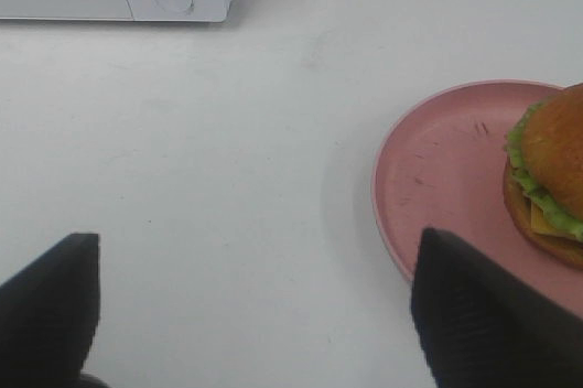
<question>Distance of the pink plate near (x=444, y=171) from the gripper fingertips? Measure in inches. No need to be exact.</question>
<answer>about 13 inches</answer>
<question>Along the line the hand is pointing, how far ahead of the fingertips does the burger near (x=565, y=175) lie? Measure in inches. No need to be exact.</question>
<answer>about 7 inches</answer>
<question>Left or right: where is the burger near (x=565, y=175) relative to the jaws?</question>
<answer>right</answer>
